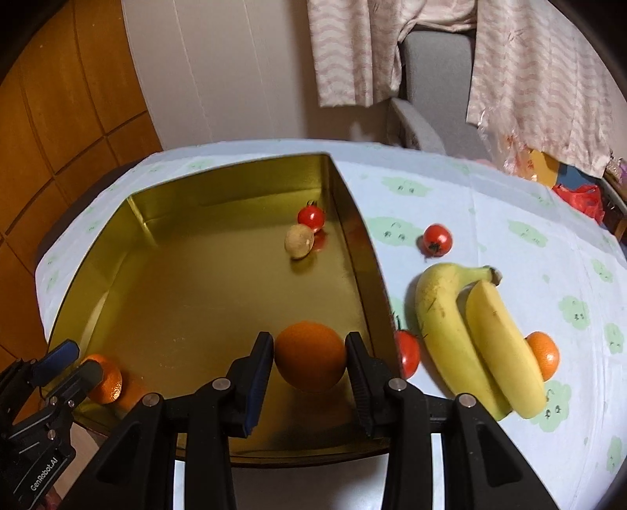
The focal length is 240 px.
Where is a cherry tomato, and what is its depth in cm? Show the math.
Pixel: (312, 218)
Edges: (301, 209), (323, 225)
Span in pixels = sqrt((323 - 301)^2 + (225 - 209)^2) = 27 px
Physical span: about 2.6 cm
Distance from the camera = focal length * physical span / span in pixels = 240 * 2.6 / 27 = 23.1 cm
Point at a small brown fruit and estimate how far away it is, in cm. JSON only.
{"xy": [299, 246], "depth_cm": 20.0}
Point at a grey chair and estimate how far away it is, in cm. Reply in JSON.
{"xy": [435, 102], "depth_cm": 61.3}
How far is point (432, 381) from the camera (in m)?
0.133
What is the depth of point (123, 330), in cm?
17.7
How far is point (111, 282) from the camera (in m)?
0.217
